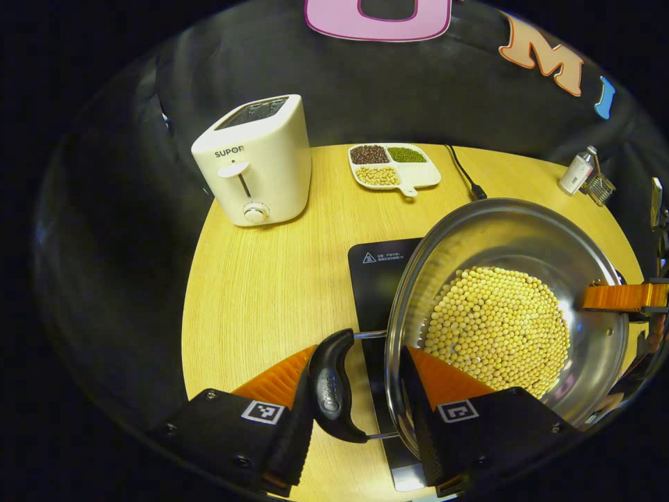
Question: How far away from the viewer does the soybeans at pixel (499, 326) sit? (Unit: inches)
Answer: 5.3 inches

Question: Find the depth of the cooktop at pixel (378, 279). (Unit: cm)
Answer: 19.1 centimetres

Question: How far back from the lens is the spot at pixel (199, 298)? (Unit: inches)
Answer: 9.6 inches

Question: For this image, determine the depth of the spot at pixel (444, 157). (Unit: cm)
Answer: 39.8 centimetres

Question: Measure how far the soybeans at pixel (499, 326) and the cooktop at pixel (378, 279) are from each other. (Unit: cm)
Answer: 11.8 centimetres

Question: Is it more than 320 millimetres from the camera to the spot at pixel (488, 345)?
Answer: no

